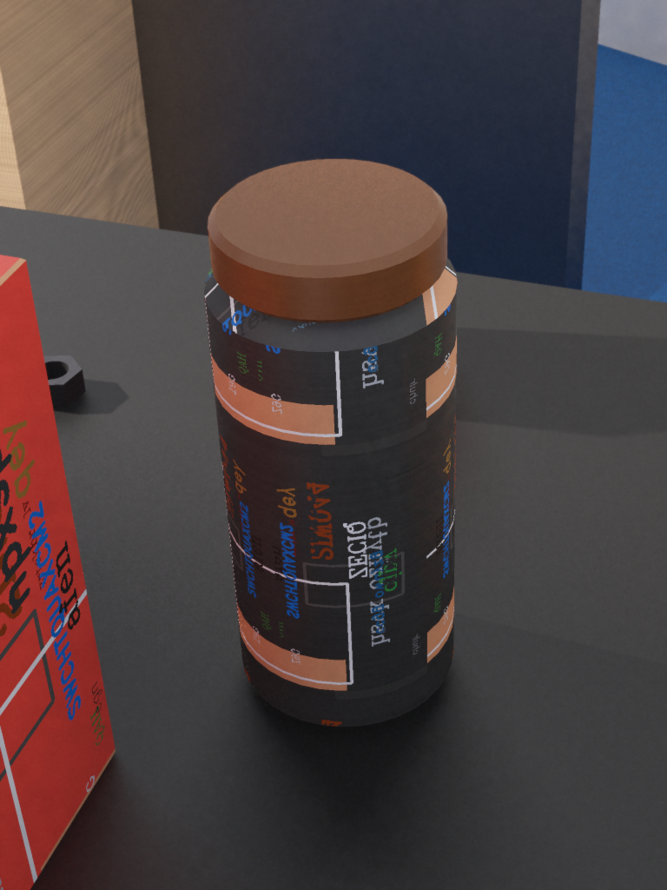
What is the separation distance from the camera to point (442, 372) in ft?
1.217

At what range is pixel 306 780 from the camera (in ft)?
1.366

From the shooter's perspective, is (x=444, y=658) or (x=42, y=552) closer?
(x=42, y=552)

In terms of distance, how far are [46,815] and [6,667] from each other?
5.5cm

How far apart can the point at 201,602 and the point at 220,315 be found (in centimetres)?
13.8

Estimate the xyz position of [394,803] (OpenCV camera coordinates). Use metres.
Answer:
(0.016, 0.095, 0.409)

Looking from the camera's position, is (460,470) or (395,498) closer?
(395,498)

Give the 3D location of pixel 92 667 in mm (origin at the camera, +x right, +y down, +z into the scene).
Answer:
(-63, 58, 402)

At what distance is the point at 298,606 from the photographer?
1.310 ft

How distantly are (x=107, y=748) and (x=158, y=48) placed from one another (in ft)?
5.937

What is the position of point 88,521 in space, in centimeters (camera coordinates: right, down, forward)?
(-8.1, 2.5, 50.9)

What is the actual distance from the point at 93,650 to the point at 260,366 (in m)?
0.096

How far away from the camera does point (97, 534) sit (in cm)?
50.3

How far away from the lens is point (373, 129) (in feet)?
6.782

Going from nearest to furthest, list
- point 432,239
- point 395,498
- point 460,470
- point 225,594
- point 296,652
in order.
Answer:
point 432,239 → point 395,498 → point 296,652 → point 225,594 → point 460,470

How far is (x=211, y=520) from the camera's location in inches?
19.96

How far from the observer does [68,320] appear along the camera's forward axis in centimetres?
61.1

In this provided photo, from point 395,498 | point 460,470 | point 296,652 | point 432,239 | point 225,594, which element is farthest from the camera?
point 460,470

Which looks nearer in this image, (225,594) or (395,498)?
(395,498)

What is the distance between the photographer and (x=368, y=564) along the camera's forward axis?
1.275ft

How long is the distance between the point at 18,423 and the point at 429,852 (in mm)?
154

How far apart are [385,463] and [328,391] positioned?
2.7 centimetres

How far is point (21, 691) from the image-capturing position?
1.201ft
